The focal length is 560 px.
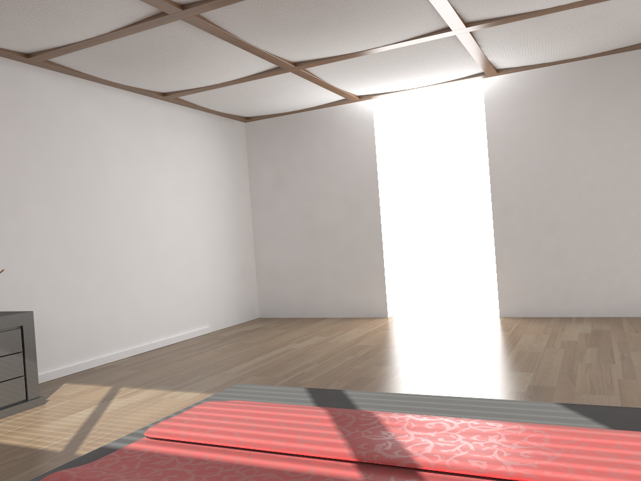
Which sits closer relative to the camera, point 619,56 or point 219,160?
point 619,56

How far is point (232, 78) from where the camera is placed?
4.82 meters

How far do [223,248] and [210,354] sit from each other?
5.96ft

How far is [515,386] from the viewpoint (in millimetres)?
3250

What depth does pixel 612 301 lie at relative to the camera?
526cm

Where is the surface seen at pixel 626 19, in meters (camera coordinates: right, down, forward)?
(2.19, -1.58, 4.01)

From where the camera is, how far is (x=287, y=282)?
6.80m

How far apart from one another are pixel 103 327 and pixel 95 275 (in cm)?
45

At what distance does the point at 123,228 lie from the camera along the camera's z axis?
508 cm

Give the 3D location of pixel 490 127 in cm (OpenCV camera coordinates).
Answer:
(172, -115, 569)

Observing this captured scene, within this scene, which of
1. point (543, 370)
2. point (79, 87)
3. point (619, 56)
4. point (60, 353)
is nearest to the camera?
point (543, 370)

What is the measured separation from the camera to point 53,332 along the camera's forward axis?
14.4ft

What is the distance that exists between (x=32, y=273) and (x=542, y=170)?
4623mm

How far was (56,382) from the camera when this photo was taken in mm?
4234

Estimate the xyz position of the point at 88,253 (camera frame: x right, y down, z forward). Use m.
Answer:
(-1.96, 0.11, 4.71)

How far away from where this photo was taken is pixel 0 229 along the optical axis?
4.04 meters

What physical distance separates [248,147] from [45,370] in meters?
3.65

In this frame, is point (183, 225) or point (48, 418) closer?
point (48, 418)

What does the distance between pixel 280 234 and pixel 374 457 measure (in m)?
5.42

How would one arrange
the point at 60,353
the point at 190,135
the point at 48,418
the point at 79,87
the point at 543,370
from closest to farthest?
the point at 48,418 < the point at 543,370 < the point at 60,353 < the point at 79,87 < the point at 190,135

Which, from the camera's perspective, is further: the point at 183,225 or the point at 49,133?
the point at 183,225

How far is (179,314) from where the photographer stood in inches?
224

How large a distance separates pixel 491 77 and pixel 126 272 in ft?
13.2
